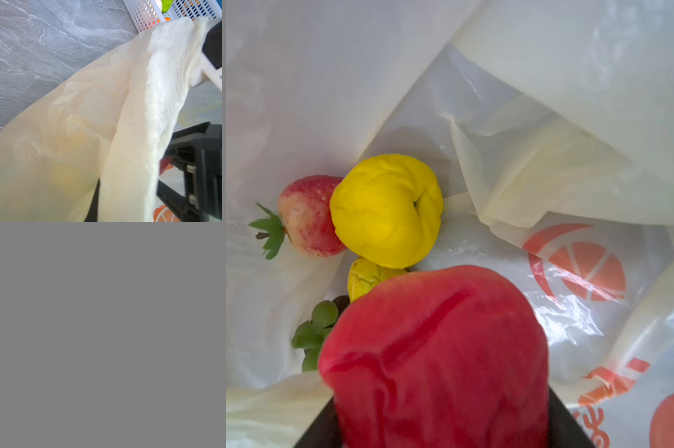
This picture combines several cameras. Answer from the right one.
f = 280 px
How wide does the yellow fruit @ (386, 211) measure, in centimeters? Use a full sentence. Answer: The span of the yellow fruit @ (386, 211) from edge to edge is 6.5 centimeters.
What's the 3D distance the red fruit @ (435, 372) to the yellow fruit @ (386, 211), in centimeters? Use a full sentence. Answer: As the crow flies, the red fruit @ (435, 372) to the yellow fruit @ (386, 211) is 10.1 centimeters.
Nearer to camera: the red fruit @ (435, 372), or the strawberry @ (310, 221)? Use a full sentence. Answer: Between the red fruit @ (435, 372) and the strawberry @ (310, 221), the one closer to the camera is the red fruit.
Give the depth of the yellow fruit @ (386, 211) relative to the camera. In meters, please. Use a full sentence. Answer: The yellow fruit @ (386, 211) is at a depth of 0.154 meters.
